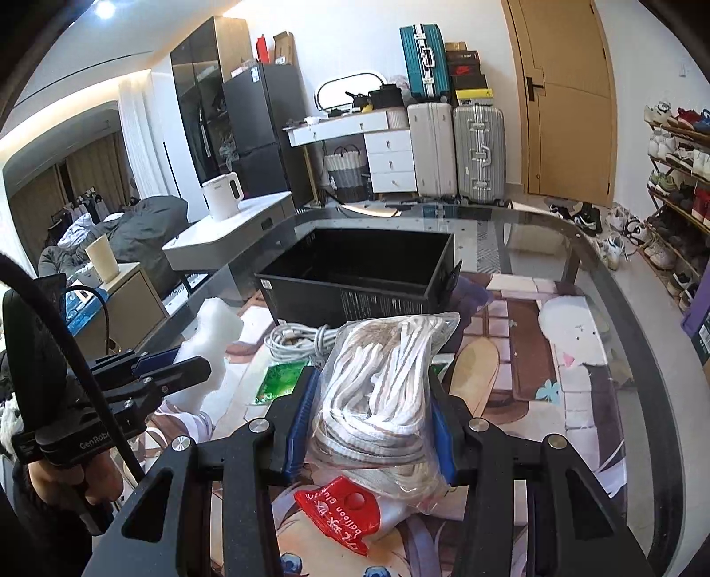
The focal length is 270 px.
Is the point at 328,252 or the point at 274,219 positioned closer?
the point at 328,252

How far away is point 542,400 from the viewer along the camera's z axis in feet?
0.60

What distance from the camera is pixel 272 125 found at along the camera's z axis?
177.0cm

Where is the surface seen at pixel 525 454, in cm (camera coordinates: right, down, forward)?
(4.9, 4.6, 6.6)

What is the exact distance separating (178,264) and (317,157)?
166.9cm

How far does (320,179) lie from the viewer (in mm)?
2325

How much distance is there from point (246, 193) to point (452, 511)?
2.81 m

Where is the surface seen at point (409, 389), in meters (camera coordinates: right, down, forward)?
(0.015, 0.030, 0.096)

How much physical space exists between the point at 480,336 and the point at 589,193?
2.54m

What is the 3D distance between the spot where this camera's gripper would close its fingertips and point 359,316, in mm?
94

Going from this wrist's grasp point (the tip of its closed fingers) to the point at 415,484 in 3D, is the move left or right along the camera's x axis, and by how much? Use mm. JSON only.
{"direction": "right", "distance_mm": 24}

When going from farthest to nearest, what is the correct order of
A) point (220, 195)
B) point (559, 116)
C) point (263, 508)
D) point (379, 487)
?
1. point (559, 116)
2. point (220, 195)
3. point (379, 487)
4. point (263, 508)

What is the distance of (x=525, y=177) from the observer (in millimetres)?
1860

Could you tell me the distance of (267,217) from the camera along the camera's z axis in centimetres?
119.9

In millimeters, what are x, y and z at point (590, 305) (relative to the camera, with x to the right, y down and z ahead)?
(273, -3, 253)

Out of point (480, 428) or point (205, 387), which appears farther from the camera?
point (205, 387)

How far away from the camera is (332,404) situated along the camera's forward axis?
0.327ft

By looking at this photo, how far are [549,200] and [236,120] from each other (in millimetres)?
2817

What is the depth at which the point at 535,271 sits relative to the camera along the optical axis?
326mm

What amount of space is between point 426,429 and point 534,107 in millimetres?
2488

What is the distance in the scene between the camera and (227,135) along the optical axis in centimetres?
203.8

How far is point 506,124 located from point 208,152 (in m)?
2.85

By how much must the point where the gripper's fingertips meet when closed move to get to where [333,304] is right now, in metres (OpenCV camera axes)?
(-0.030, -0.039, 0.099)

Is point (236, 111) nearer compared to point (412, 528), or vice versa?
point (412, 528)

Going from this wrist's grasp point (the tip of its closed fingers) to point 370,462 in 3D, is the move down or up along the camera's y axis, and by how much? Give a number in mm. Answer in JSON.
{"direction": "down", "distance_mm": 19}

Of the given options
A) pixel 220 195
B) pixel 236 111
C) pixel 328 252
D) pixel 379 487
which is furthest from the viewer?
pixel 236 111

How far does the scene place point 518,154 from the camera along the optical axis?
5.766ft
